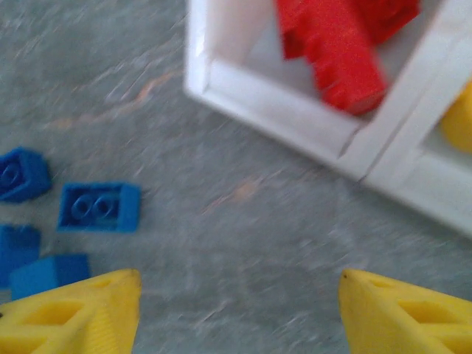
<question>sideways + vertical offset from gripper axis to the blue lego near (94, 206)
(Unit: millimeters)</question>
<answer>Left 97 mm; down 30 mm</answer>
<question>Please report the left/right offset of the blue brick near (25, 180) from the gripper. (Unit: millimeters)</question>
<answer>Left 162 mm</answer>
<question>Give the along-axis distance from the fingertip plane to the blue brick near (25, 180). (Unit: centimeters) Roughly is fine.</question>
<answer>Around 12 cm</answer>
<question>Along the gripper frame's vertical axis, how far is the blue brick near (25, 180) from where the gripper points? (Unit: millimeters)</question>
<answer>Down 26 mm</answer>
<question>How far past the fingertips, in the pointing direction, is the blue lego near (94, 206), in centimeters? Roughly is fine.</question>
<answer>Around 9 cm</answer>
